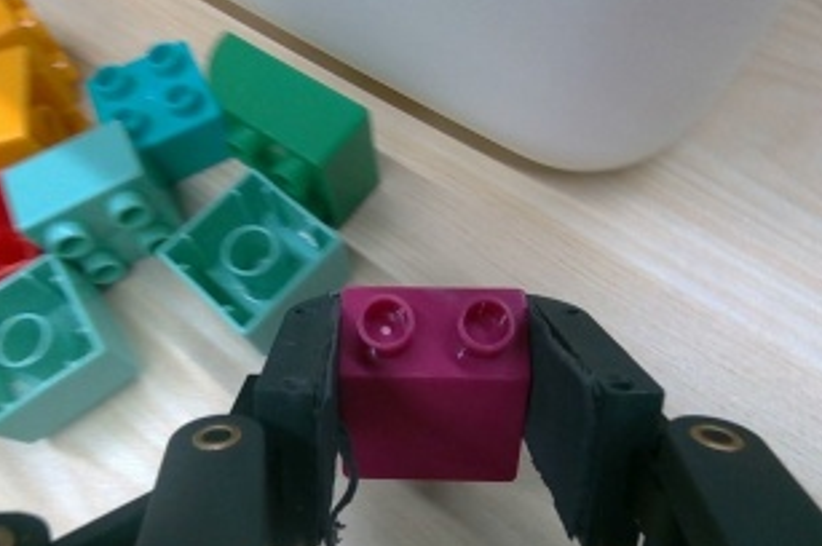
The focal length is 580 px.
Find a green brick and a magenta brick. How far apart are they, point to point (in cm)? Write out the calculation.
Green brick: at (298, 135), depth ≈ 13.6 cm
Magenta brick: at (432, 341), depth ≈ 9.4 cm
Gap in the image plane ≈ 5.3 cm
Depth gap = 13.6 - 9.4 = 4.2 cm
Straight-line distance = √(gap in the image plane² + depth gap²) = √(5.3² + 4.2²) = 6.8 cm
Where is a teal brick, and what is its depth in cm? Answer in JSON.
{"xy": [36, 343], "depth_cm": 14.0}
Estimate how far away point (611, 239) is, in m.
0.152
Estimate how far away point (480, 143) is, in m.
0.167
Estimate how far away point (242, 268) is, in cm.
14.2
